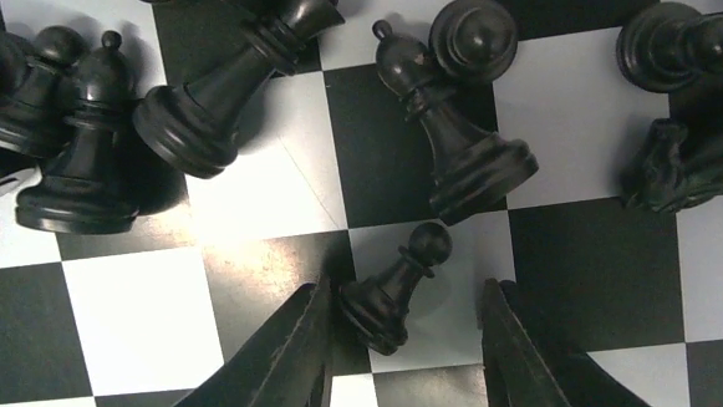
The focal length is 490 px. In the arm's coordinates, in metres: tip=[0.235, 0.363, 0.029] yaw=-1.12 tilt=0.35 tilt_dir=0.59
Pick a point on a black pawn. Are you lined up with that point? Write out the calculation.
Black pawn: at (375, 304)
Where the gripper would land: (407, 307)
Offset right in the image: about -0.005 m
Offset up in the image: about 0.003 m
Image right, in the arm's axes = (cos(yaw), sin(yaw)) = (cos(-1.12), sin(-1.12)) = (0.436, -0.900)
Image up, in the arm's axes = (-sin(yaw), cos(yaw)) = (0.900, 0.436)
Move = offset right * image right + offset up * image up = -0.005 * (0.436, -0.900) + 0.003 * (0.900, 0.436) = (0.001, 0.006) m
Target = tip + move = (0.235, 0.363) + (0.001, 0.006) = (0.236, 0.369) m
Distance to move = sqrt(0.001^2 + 0.006^2) = 0.006 m
Lined up (within 0.02 m)? 0.006 < 0.02, so yes
